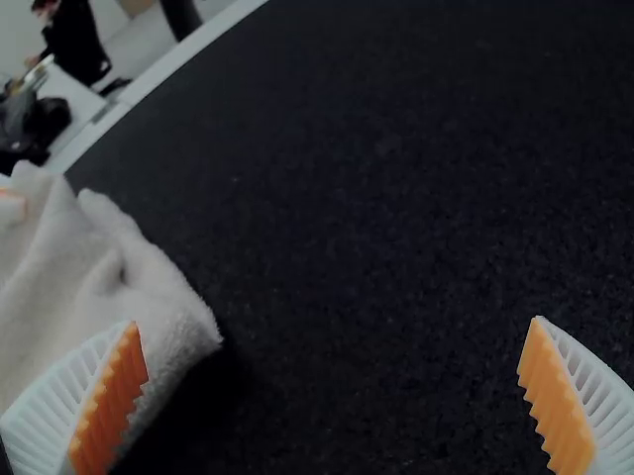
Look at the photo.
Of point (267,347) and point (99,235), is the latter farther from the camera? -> yes
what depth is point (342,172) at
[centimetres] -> 27.3 cm.
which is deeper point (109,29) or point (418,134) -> It's point (109,29).
